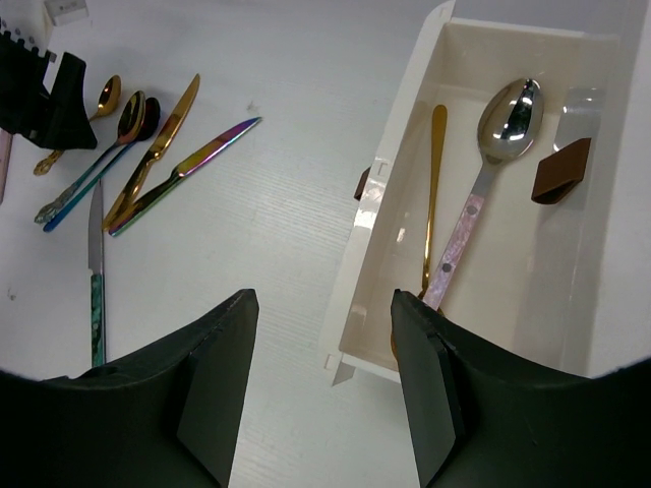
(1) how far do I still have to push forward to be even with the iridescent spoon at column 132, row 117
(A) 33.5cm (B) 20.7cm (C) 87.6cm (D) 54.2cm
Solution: A
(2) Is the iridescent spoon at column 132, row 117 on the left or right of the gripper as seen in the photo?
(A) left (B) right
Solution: A
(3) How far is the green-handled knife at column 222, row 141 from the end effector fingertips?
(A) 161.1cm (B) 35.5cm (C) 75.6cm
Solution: B
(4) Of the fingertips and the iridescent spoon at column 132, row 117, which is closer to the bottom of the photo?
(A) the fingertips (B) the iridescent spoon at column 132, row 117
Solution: A
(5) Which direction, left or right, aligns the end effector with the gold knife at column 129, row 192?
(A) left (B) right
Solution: A
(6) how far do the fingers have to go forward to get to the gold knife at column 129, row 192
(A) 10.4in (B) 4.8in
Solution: A
